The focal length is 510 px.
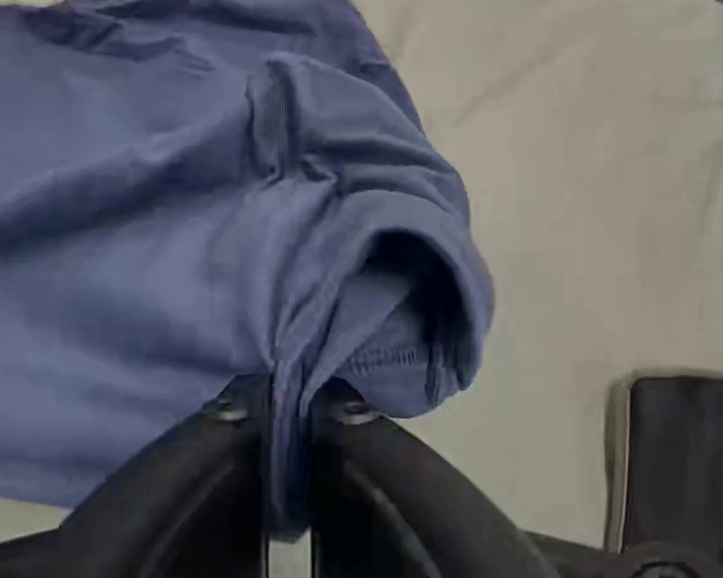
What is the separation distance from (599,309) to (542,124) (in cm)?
12.5

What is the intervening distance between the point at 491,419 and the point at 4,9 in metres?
0.367

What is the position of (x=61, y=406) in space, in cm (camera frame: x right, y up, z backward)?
(-10.3, -4.7, -16.0)

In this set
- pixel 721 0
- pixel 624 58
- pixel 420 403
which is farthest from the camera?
pixel 721 0

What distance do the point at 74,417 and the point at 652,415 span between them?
24.2 cm

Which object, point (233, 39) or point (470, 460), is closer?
point (470, 460)

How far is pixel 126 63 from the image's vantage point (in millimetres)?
267

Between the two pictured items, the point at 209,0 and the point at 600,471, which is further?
the point at 209,0

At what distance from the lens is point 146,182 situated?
0.649 ft

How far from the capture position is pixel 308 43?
0.948 ft

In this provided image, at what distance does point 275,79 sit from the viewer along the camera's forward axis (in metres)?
0.205

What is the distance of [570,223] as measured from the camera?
0.273m

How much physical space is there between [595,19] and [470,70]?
0.540 feet

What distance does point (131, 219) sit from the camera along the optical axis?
20.2 cm

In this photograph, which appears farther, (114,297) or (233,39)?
(233,39)

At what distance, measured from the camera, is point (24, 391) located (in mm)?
157

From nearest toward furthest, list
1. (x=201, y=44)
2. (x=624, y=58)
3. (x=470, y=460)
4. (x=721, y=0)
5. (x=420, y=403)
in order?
(x=420, y=403) → (x=470, y=460) → (x=201, y=44) → (x=624, y=58) → (x=721, y=0)

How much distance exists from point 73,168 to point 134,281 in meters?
0.056

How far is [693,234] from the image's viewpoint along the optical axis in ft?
0.930

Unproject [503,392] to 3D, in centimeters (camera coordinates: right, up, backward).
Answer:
(6.5, -4.9, -22.9)

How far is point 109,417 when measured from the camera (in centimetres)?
16.0

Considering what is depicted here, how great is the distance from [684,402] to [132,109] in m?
0.320

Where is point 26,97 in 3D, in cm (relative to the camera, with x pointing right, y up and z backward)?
(-16.9, 9.0, -20.6)
